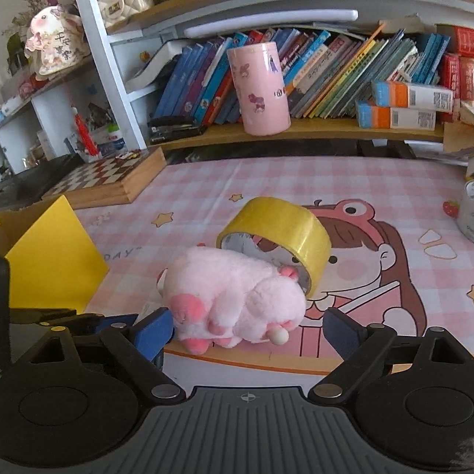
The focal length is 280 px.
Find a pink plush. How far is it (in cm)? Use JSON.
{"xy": [224, 297], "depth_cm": 17.3}
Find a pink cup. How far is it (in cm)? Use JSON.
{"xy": [255, 67], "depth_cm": 36.9}
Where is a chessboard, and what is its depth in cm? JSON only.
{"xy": [116, 180], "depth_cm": 42.8}
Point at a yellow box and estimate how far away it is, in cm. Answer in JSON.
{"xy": [58, 268], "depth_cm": 24.3}
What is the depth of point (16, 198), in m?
0.62
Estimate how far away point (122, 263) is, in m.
0.33
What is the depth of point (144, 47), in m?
0.53
